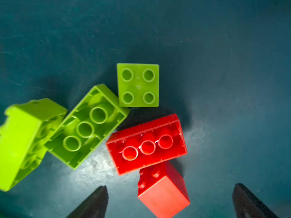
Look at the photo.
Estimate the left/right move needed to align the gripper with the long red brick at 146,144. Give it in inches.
Best guess: 0.8 in left.
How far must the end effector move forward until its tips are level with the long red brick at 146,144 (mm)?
Something like 37 mm.
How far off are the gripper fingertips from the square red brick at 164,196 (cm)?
About 3.3 cm straight-line.
